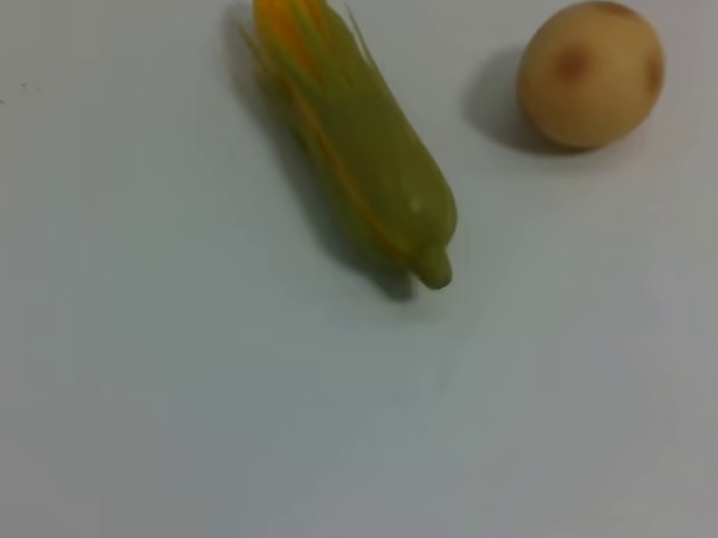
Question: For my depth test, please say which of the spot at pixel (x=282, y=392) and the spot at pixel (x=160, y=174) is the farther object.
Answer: The spot at pixel (x=160, y=174).

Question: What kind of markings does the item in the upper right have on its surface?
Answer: It has a few darker brown spots on its tan surface.

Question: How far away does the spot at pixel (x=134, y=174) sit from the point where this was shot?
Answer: Roughly 473 mm.

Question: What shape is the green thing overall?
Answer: It is long and roughly cylindrical, with a small stubby stem at its lower end.

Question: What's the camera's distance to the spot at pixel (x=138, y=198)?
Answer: Roughly 463 mm.

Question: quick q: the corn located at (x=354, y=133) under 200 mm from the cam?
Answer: No.

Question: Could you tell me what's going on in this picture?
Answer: A toy-like ear of corn in a green husk and a round tan item with brown spots rest on a plain, pale grey surface. Both are toward the top of the view, and the rest of the surface is mostly empty.

